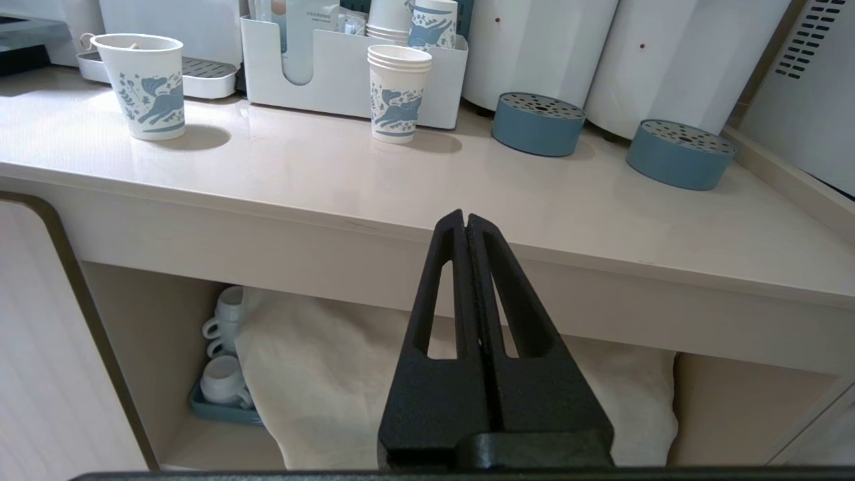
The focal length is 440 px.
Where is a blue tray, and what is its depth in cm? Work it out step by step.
Pixel: (212, 411)
Opposite edges: (190, 395), (254, 424)
Apparent size = √((254 - 190)² + (424 - 395)²) = 70 px
Real size ≈ 11.4 cm
Depth = focal length × real size / apparent size = 440 × 11.4 / 70 = 71.7 cm
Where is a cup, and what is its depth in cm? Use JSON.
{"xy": [141, 57], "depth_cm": 39.5}
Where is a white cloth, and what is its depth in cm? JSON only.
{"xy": [318, 345], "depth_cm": 67.8}
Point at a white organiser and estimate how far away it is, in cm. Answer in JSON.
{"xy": [334, 94], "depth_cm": 56.5}
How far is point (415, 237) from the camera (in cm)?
38.2
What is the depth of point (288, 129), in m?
0.520
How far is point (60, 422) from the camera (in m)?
0.580
